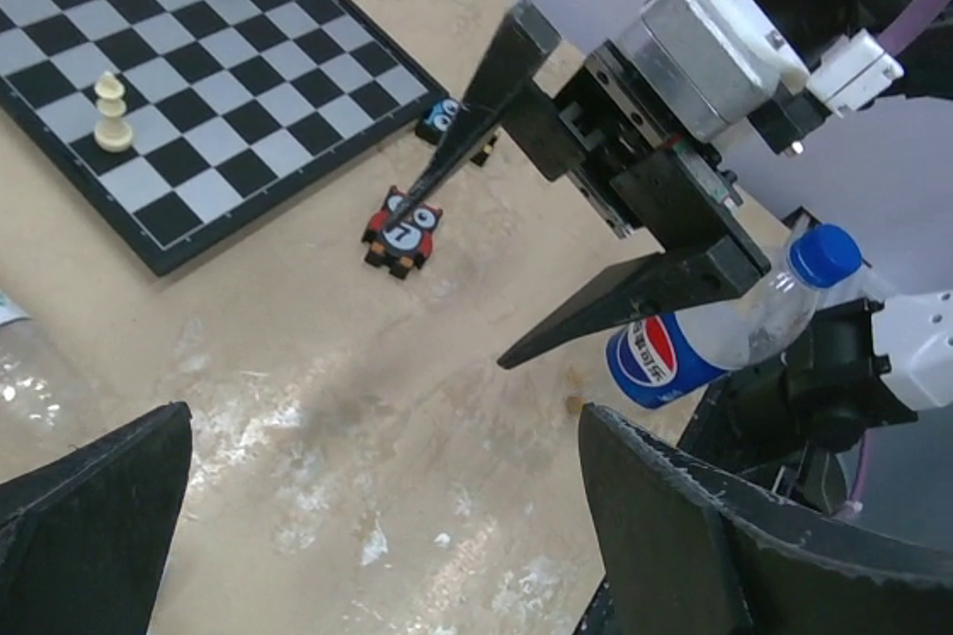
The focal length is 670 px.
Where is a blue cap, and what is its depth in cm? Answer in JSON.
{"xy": [827, 254], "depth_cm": 33.4}
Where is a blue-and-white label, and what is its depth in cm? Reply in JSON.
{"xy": [681, 344], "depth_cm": 40.9}
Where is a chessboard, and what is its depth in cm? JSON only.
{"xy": [171, 63], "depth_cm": 52.3}
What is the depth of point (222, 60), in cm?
54.2
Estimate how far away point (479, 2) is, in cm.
72.0
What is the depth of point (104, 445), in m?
0.113
